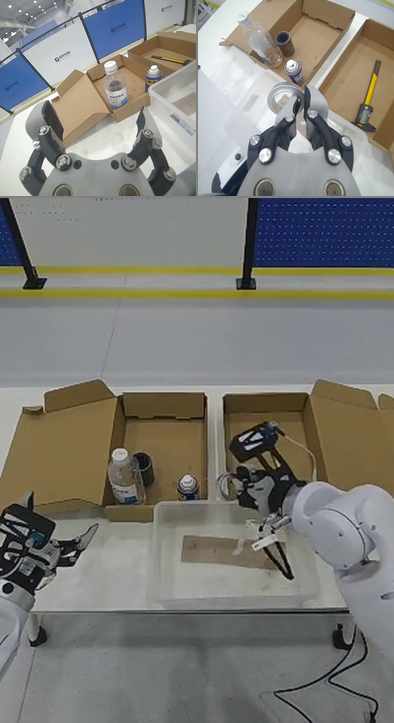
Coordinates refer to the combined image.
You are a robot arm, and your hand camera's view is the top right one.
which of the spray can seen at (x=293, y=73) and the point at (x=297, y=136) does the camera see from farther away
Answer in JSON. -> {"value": "point at (x=297, y=136)"}
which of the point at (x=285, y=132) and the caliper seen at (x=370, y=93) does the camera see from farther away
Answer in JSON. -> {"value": "caliper seen at (x=370, y=93)"}
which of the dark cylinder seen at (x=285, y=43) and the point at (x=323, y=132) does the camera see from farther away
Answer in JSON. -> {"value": "dark cylinder seen at (x=285, y=43)"}
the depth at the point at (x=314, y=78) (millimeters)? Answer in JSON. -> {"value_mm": 314}
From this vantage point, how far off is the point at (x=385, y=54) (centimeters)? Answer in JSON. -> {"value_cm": 27.2}
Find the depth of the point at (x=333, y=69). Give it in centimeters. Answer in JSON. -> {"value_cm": 25.3}
